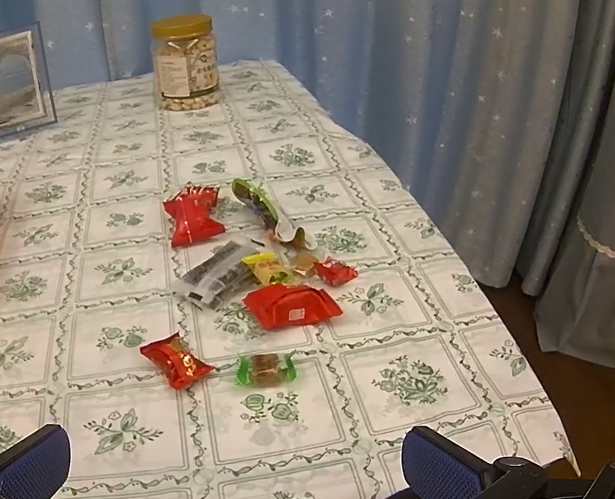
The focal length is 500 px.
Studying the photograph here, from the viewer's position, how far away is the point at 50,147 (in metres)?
0.654

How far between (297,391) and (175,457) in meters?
0.096

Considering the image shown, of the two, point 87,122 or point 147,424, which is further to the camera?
point 87,122

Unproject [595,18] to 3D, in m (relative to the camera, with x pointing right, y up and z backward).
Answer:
(0.766, 0.615, -1.077)

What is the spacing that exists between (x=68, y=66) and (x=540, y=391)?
0.945 metres

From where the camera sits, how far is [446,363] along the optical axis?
36.8 cm

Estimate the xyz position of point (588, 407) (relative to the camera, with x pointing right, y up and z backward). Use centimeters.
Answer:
(83.3, -42.4, -126.6)

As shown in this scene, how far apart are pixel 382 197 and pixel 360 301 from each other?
0.174m

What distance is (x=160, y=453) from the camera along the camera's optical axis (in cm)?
29.6

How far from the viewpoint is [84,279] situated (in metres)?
0.430

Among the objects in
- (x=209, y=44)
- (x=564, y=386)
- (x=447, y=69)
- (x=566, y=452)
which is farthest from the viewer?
(x=564, y=386)

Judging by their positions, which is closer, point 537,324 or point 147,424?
point 147,424

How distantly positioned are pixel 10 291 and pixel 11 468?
1.299 feet

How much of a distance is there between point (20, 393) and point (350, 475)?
24.5 cm

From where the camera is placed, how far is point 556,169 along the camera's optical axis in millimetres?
1354

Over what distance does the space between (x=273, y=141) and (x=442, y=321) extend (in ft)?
1.137

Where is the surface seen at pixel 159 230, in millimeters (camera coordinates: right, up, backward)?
(-147, 21, -497)

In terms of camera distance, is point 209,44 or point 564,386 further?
point 564,386

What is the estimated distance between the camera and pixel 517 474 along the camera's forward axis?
81mm

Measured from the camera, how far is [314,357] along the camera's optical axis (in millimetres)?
370

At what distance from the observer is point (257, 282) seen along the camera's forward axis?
0.435 meters

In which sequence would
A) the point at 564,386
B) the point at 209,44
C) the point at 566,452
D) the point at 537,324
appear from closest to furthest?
the point at 566,452, the point at 209,44, the point at 564,386, the point at 537,324

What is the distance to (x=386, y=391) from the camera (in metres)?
0.346
